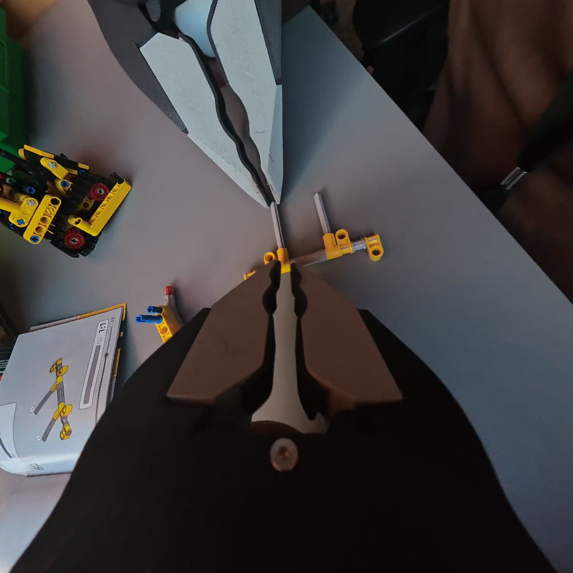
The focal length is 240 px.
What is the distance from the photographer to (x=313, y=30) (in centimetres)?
19.4

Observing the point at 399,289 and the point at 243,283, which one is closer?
the point at 243,283

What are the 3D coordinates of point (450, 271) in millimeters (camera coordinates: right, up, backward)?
(93, 9, -136)

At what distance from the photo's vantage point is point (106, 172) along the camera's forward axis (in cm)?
22.9

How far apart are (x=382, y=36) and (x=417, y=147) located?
185 millimetres

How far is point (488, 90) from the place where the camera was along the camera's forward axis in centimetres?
16.0

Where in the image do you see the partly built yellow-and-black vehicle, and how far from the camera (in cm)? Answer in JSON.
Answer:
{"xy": [55, 201], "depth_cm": 18.8}

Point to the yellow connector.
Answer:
(283, 259)

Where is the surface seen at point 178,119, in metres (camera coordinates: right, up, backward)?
(-0.062, 0.096, -0.138)

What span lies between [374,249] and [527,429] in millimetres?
114

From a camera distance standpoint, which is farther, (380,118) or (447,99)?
(447,99)

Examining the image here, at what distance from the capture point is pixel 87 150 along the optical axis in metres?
0.243

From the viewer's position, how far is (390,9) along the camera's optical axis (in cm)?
23.8

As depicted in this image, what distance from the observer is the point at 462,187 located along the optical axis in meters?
0.142

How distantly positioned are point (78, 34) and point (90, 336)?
0.366m

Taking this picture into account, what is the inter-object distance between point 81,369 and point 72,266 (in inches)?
3.91

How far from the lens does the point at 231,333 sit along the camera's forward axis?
84 millimetres

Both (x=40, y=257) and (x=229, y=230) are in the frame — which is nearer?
(x=229, y=230)

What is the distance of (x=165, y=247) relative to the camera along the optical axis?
0.637 ft
